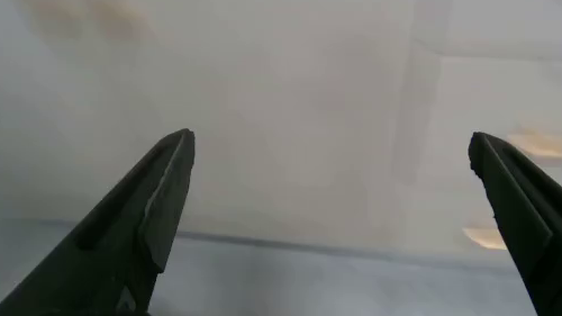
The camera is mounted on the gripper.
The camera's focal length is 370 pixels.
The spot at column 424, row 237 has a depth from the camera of 73.1 cm.
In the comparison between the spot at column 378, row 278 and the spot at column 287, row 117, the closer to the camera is the spot at column 287, row 117.
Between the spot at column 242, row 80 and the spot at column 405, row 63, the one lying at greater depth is the spot at column 242, row 80.
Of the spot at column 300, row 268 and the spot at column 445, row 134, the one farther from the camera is the spot at column 300, row 268.
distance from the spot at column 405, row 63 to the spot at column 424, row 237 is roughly 43.1 cm
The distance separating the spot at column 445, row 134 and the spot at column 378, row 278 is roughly 41.4 cm.
